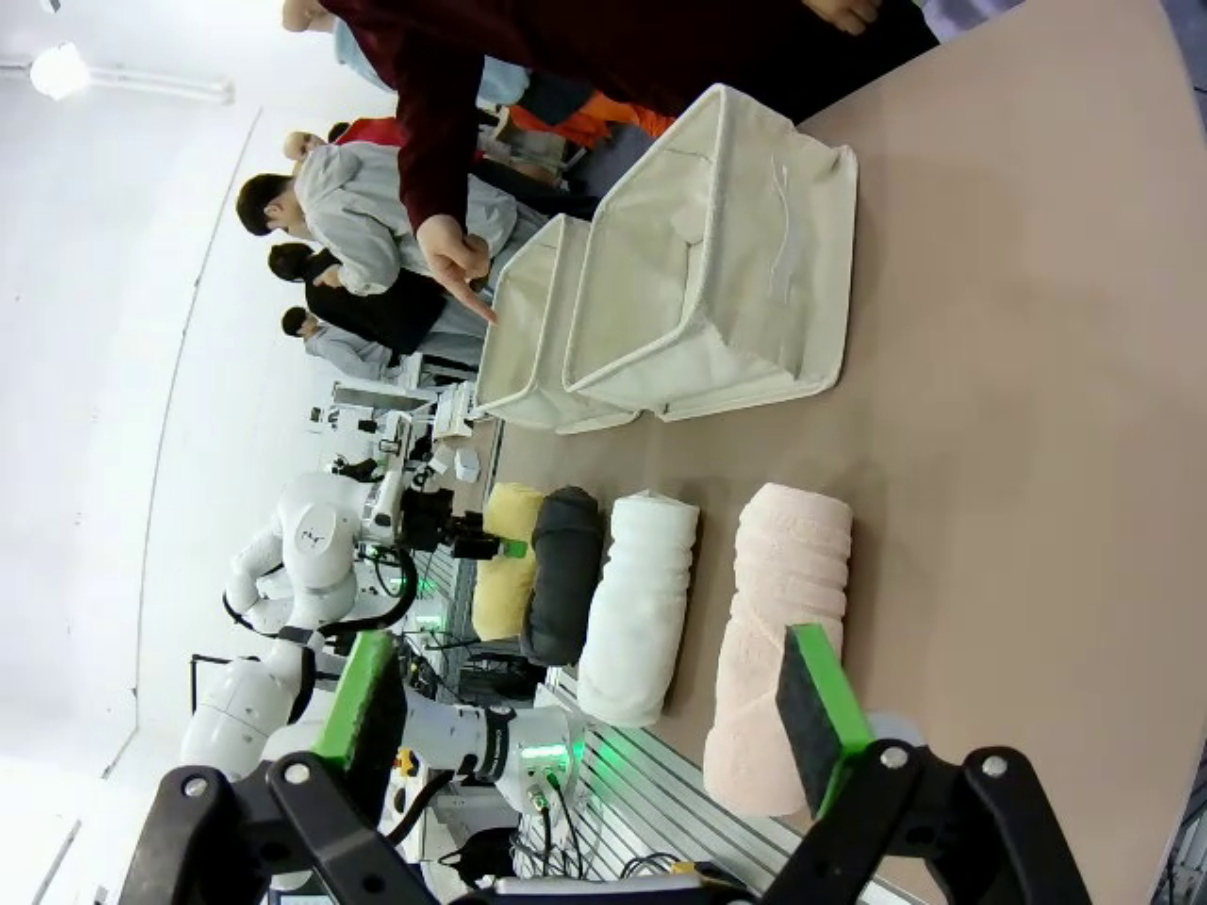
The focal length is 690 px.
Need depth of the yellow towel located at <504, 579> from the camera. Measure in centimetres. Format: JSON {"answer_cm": 90.7}
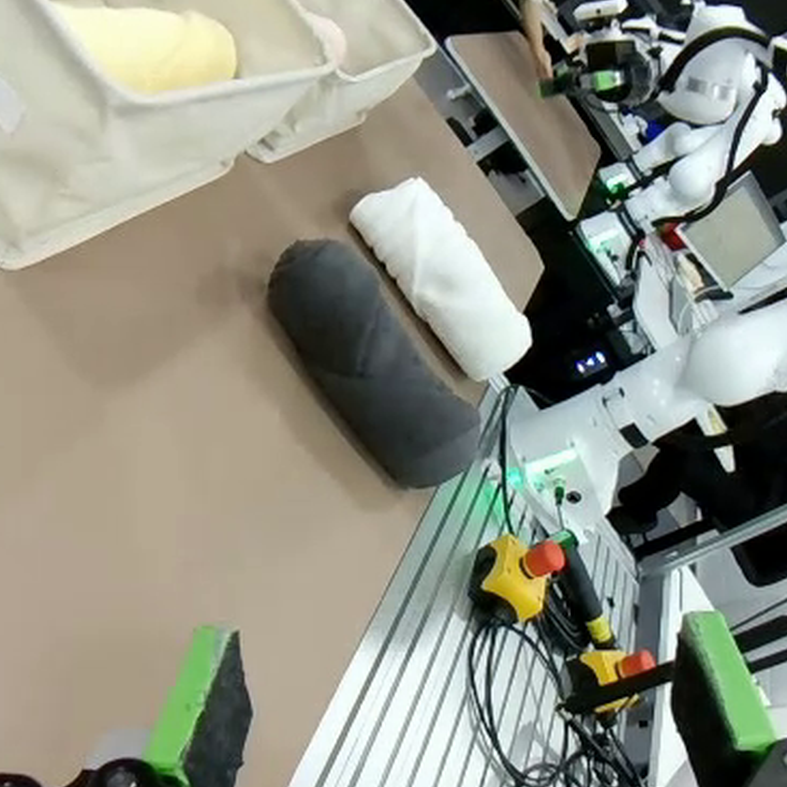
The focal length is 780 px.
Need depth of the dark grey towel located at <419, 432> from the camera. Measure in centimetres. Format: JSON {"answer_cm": 57.0}
